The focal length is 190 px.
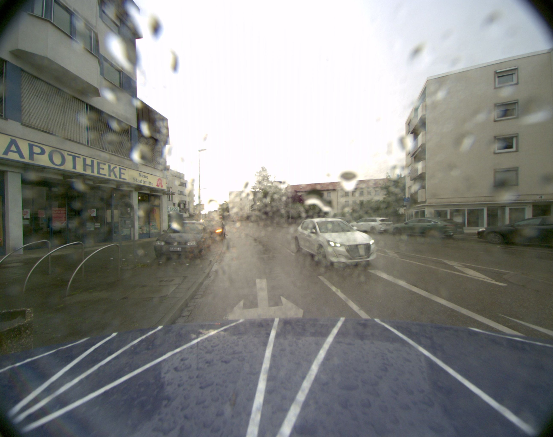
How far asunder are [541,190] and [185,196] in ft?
229

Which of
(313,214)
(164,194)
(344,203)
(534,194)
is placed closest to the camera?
(164,194)

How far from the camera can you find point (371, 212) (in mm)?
34719

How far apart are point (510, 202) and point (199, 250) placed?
23.7m

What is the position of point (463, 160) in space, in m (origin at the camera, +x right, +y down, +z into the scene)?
(16.50, -5.30, 17.23)

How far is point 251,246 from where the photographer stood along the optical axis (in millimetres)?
11204

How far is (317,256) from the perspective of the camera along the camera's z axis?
256 inches

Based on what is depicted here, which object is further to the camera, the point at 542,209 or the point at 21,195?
the point at 542,209

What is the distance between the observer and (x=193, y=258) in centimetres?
714

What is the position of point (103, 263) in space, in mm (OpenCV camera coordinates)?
(-6127, 1511, 6834)

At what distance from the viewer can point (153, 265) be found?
22.1ft

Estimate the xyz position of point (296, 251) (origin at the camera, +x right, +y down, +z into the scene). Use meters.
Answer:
(0.88, 1.41, 8.93)

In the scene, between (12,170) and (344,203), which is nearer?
(12,170)

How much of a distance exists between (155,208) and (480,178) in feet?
88.0

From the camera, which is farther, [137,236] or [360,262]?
[137,236]

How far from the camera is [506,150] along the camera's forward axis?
52.9ft

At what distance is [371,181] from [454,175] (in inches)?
1540

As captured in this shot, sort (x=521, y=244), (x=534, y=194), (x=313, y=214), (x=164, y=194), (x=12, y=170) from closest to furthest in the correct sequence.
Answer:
(x=12, y=170) < (x=521, y=244) < (x=164, y=194) < (x=534, y=194) < (x=313, y=214)

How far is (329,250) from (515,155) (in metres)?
21.5

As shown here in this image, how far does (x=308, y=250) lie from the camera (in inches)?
288

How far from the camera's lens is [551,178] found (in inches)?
597

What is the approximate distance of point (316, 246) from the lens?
6.47m

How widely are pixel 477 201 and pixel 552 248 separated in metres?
9.28
